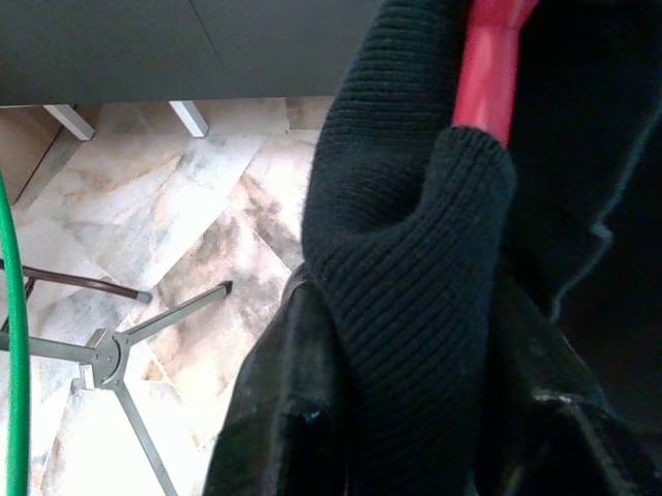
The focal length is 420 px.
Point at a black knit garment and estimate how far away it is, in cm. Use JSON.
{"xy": [408, 286], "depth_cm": 5.6}
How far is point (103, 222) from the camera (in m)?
1.127
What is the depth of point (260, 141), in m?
1.144
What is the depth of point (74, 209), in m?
1.174
